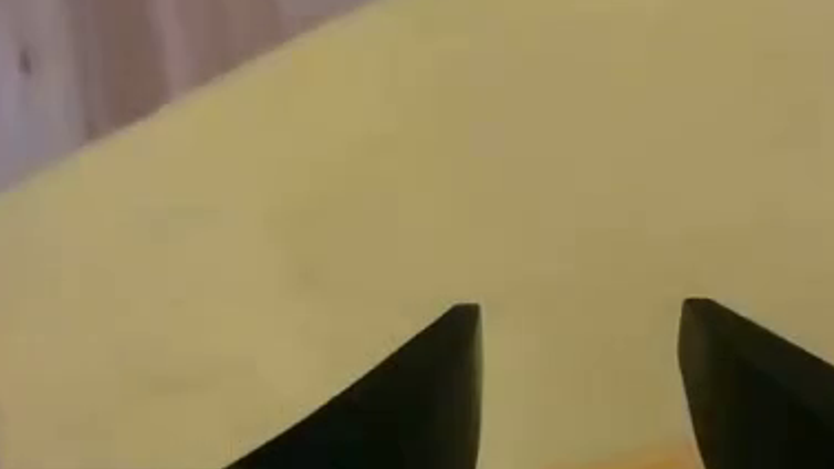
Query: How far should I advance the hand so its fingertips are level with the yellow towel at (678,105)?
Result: 7.8 centimetres more.
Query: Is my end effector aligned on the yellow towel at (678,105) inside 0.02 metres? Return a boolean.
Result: false
